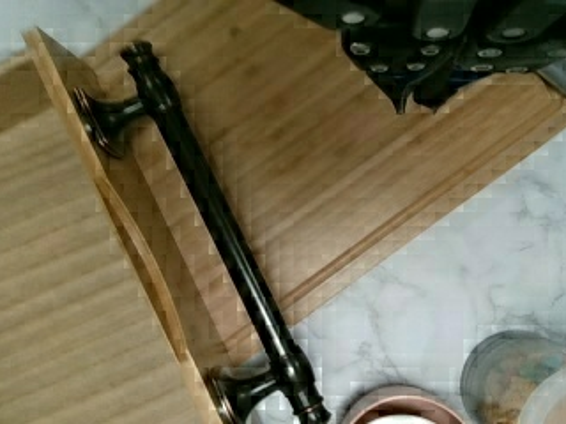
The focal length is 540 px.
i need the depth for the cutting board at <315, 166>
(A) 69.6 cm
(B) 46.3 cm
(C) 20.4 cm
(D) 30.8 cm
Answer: B
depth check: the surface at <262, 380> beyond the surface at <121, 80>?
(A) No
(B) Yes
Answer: A
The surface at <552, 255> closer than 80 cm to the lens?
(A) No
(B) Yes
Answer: B
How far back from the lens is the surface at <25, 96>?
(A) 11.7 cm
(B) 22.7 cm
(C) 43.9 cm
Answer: C
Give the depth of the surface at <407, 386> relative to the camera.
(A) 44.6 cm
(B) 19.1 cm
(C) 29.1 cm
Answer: A
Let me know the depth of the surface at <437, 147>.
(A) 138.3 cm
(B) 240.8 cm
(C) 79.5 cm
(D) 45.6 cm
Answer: D
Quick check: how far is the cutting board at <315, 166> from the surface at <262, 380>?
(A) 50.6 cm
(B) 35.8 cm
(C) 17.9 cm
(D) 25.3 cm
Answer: C
